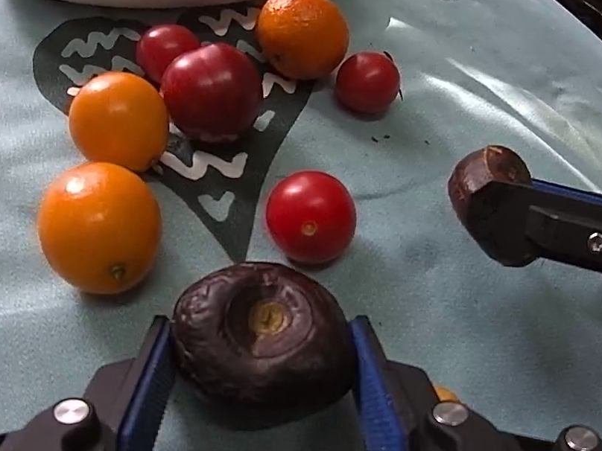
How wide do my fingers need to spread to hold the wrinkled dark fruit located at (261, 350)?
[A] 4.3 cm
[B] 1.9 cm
A
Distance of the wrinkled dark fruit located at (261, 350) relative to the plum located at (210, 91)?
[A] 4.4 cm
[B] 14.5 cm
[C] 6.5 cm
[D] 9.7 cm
D
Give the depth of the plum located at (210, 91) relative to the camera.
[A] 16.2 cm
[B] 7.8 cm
A
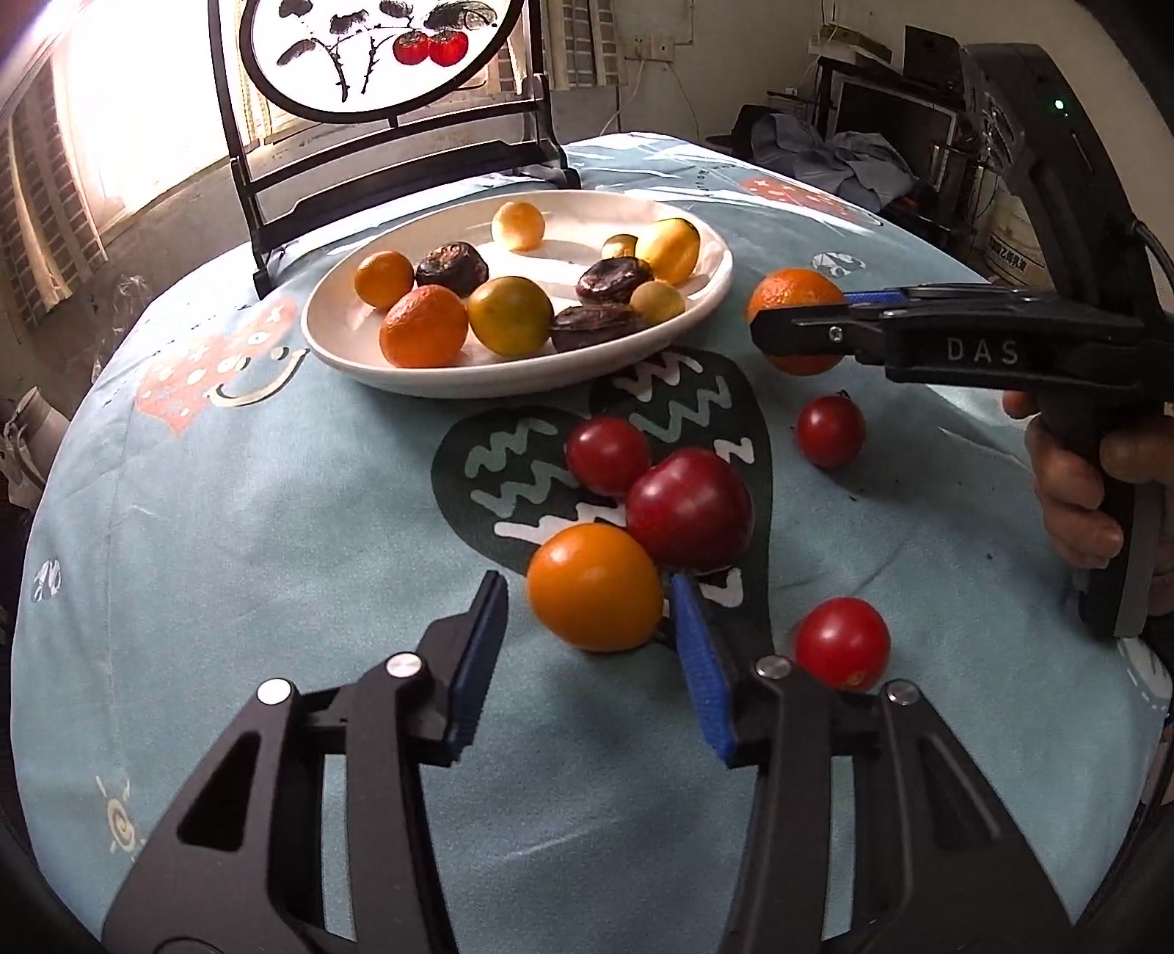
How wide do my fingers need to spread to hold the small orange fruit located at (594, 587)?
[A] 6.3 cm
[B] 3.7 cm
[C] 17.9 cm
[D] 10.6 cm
B
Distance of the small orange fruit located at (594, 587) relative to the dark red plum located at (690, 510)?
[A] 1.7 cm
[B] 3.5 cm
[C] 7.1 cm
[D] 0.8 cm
B
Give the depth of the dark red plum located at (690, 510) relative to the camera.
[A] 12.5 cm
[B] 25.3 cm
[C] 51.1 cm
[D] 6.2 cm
A
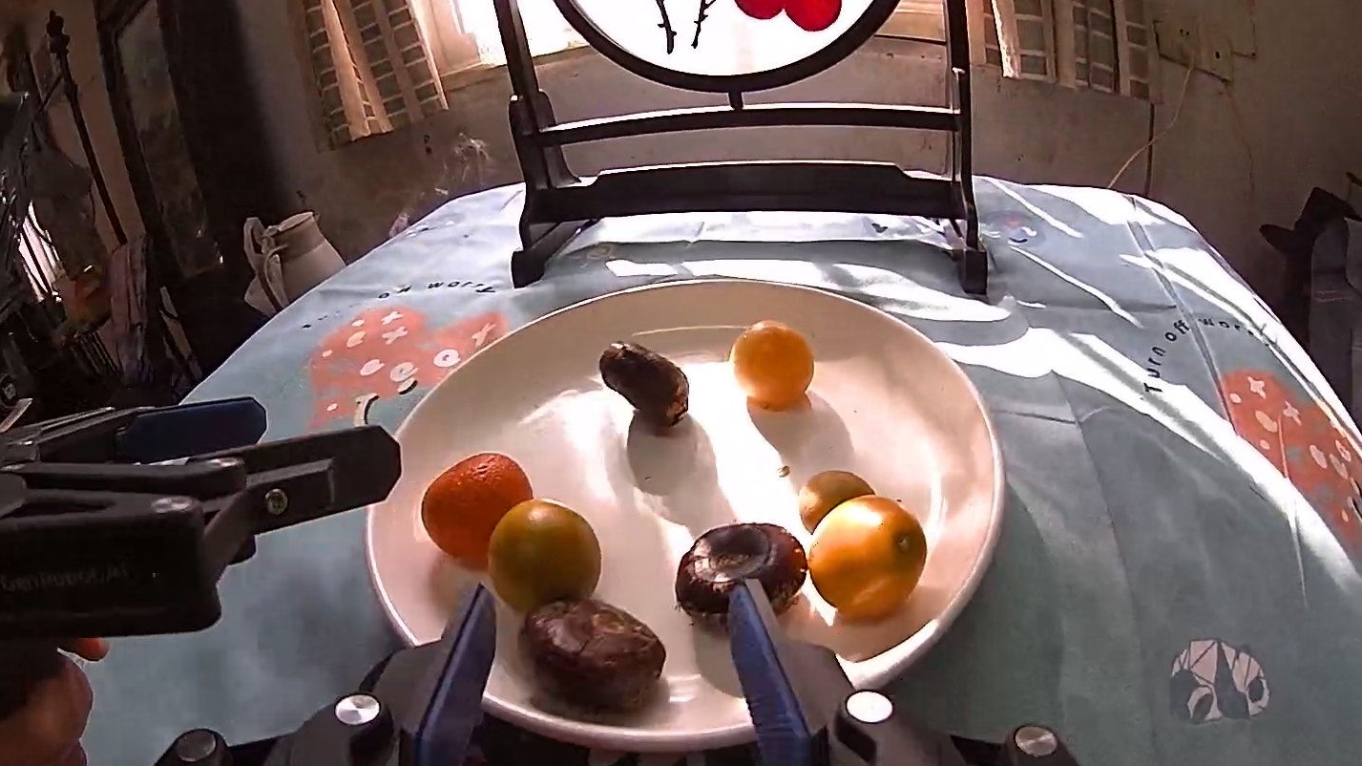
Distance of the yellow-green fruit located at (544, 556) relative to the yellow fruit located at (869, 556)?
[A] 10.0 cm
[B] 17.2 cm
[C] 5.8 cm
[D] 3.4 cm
A
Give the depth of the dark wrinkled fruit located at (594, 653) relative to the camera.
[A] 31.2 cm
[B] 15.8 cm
B
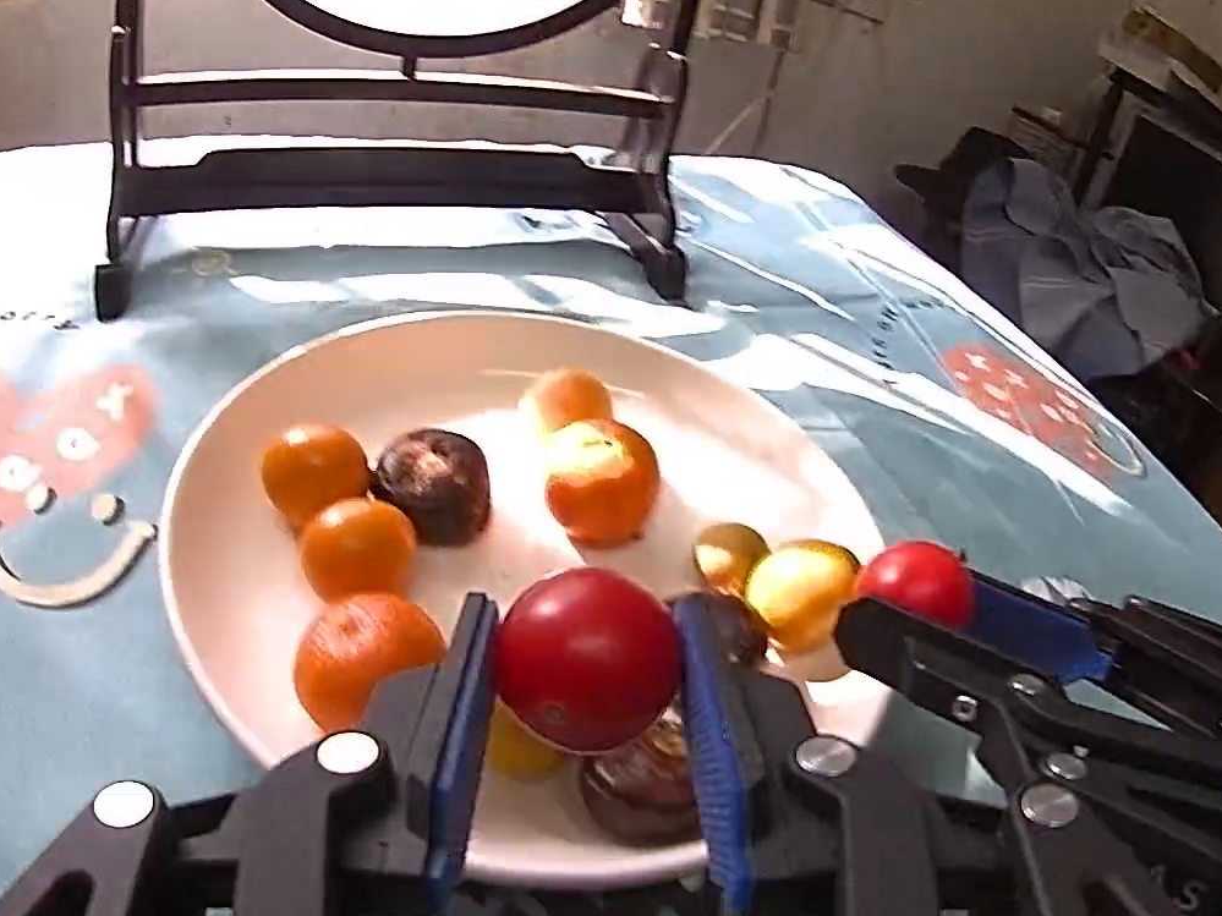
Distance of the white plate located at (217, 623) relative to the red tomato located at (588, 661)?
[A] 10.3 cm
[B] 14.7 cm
B
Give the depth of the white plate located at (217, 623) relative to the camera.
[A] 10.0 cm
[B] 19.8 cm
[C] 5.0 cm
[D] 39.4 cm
B
